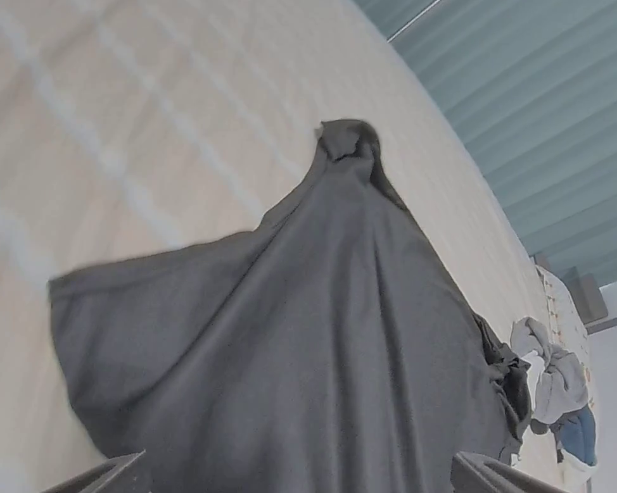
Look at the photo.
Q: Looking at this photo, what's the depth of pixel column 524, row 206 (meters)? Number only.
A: 1.520
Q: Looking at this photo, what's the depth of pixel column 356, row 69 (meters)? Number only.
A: 0.618
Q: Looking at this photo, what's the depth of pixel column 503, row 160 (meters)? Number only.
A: 1.451
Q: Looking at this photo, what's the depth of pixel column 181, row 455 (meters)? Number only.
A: 0.130
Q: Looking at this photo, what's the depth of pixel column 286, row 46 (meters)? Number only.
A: 0.441
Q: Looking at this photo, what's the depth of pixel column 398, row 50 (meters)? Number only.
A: 1.392
